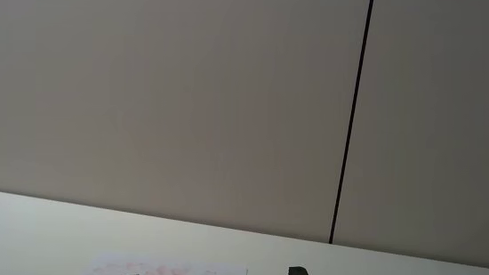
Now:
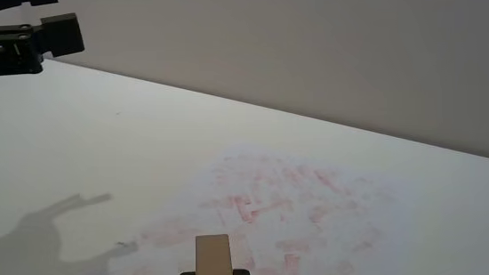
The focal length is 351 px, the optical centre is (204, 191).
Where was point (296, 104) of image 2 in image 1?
[155, 209]
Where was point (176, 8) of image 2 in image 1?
[41, 134]
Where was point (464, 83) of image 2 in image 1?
[267, 189]
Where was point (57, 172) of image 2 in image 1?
out of view
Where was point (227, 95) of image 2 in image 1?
[95, 204]
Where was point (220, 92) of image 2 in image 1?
[89, 202]
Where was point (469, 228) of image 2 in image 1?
out of view
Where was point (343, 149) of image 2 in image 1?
[194, 247]
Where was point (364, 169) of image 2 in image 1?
[209, 262]
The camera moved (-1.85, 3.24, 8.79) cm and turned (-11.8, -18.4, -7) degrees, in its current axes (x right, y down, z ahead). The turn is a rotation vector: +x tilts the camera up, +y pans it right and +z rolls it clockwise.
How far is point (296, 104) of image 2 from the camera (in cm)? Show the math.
In image 1: (155, 209)
Lens distortion: small
Without the rotation = (155, 209) rotated by (11.8, 18.4, 7) degrees = (272, 136)
Shift in y = 136 - 104 = 32 px
Pixels from centre = 136 - 191 = -55 px
Depth = (focal length * move down - pixels from centre * move ahead) / shift = (351 * 3.24 - (-55) * 8.79) / 32 = (1137.24 - (-483.45)) / 32 = 1620.69 / 32 = 50.6 cm
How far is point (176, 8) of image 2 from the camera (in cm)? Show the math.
In image 1: (41, 134)
Lens distortion: small
Without the rotation = (41, 134) rotated by (11.8, 18.4, 7) degrees = (171, 52)
Shift in y = 52 - 8 = 44 px
Pixels from centre = 52 - 191 = -139 px
Depth = (focal length * move down - pixels from centre * move ahead) / shift = (351 * 3.24 - (-139) * 8.79) / 44 = (1137.24 - (-1221.81)) / 44 = 2359.05 / 44 = 53.6 cm
